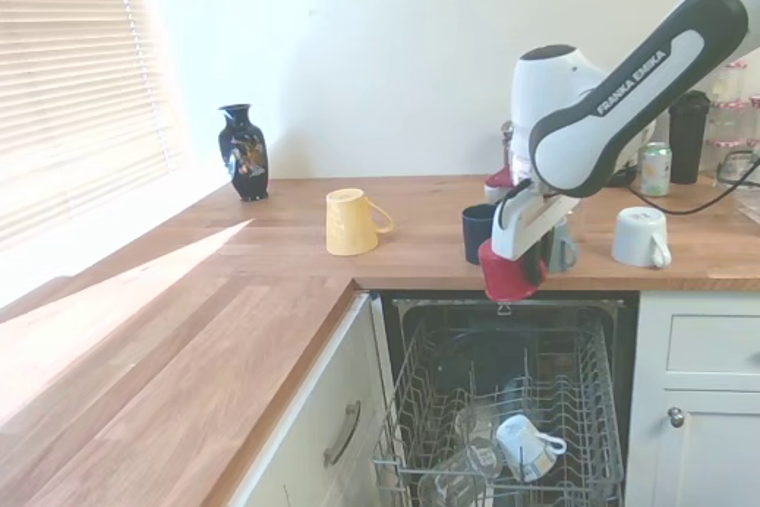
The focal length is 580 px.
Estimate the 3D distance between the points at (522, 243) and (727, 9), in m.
0.374
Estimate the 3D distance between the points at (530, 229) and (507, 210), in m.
0.058
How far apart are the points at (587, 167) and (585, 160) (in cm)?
0.9
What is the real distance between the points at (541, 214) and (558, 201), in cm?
4.9
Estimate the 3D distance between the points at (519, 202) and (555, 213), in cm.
10.1
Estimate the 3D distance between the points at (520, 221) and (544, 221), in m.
0.071
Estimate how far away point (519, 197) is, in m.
0.763
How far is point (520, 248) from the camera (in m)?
0.781
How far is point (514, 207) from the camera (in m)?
0.752
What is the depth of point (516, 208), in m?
0.750
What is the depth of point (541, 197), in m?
0.782
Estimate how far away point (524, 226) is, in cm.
77.2
